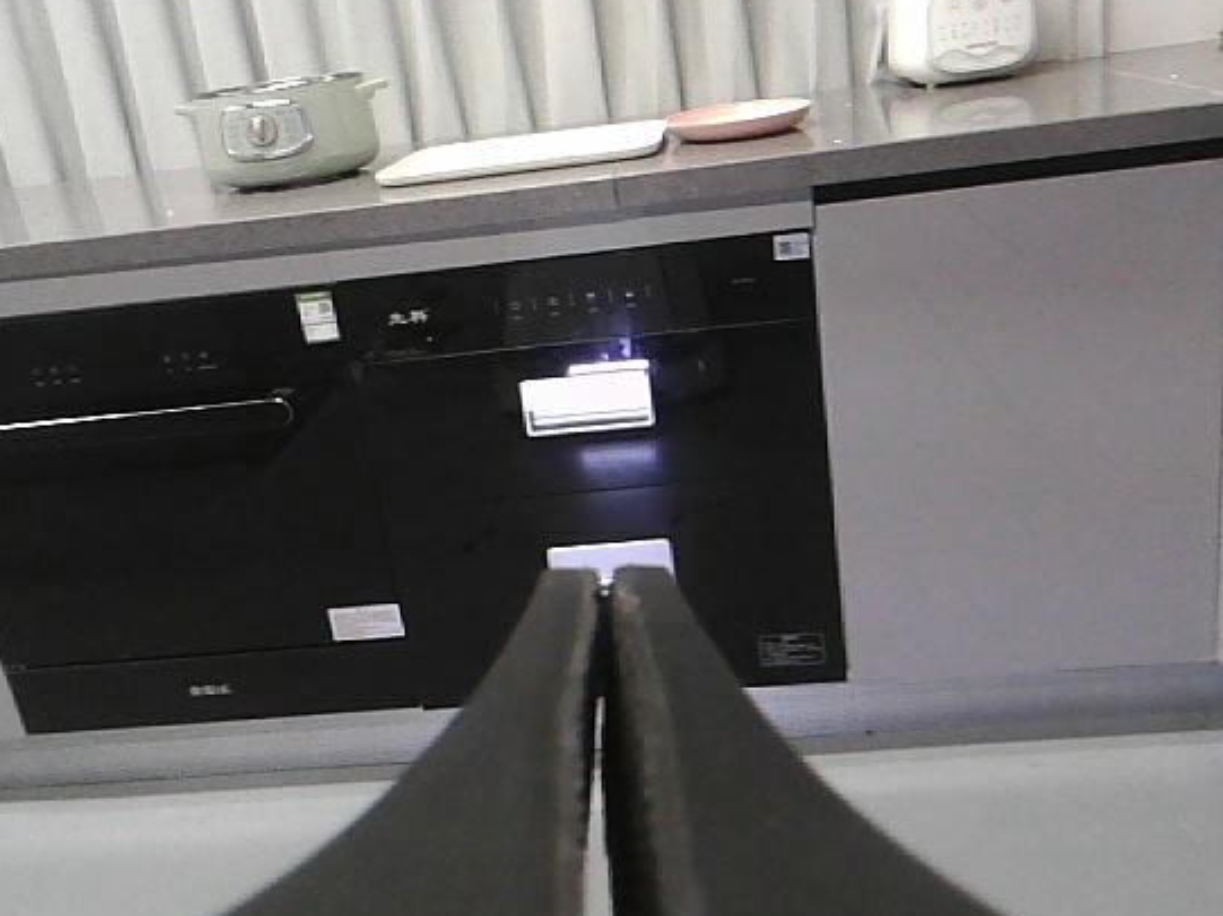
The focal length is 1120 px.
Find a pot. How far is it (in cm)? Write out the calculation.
Pixel: (283, 132)
Edge pixels: (199, 146), (370, 117)
Apparent span = sqrt((370 - 199)**2 + (146 - 117)**2) = 173 px
Real span ~ 23.6 cm
Depth = focal length * real span / apparent span = 1120 * 23.6 / 173 = 152.8 cm
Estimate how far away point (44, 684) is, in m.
1.623
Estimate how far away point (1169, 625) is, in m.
1.460
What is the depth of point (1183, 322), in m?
1.315
